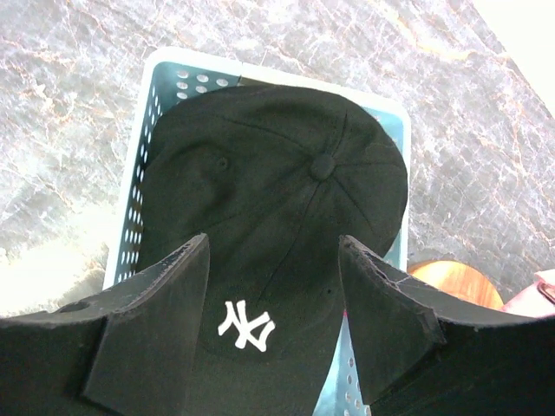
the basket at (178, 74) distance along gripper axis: 0.152 m
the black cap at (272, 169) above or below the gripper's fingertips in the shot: above
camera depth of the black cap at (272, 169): 0.202 m
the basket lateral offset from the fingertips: 0.070 m to the left
